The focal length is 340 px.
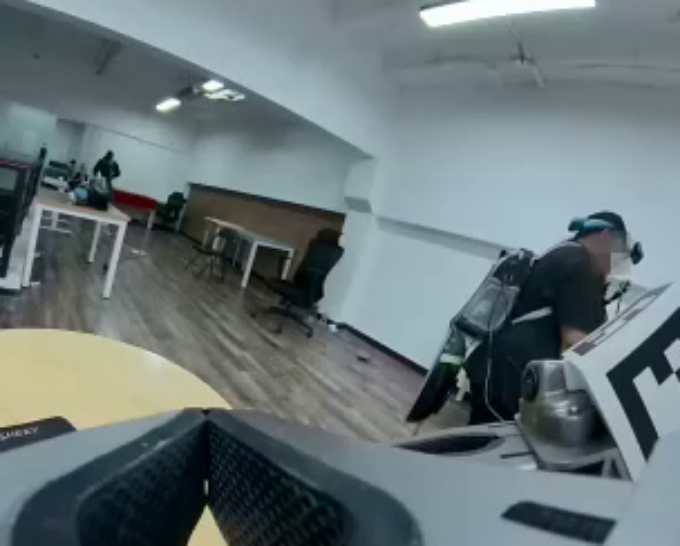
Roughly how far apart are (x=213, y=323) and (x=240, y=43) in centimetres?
252.8

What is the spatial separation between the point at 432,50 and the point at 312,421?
3.710 meters

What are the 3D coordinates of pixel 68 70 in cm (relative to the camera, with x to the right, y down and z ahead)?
(-395.0, -324.5, 350.3)

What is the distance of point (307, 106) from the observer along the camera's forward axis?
3147 mm

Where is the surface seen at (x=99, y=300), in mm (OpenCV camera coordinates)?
(-1916, 271, 2273)

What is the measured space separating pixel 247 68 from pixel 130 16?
3.544ft

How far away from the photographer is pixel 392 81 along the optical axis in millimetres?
4051

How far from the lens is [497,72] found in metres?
3.209

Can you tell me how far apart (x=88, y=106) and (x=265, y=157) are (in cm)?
318.7

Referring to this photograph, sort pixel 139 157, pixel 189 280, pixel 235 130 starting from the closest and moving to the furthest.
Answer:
pixel 189 280
pixel 139 157
pixel 235 130

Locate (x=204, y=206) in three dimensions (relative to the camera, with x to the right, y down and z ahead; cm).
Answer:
(-247.4, -125.1, 590.5)

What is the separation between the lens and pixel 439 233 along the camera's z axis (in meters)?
3.850

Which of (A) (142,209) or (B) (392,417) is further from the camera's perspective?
(A) (142,209)

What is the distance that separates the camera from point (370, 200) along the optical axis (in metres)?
4.105

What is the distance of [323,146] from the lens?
16.129 feet

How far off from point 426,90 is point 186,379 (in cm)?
427.7

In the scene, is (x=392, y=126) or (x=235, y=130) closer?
(x=392, y=126)

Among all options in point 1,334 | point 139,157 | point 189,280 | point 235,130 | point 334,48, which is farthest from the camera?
point 235,130

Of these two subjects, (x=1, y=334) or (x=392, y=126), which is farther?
(x=392, y=126)

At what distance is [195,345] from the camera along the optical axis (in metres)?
2.333

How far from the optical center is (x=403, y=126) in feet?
13.400

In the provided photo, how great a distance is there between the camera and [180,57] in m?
2.075

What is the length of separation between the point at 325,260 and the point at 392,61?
2509 millimetres
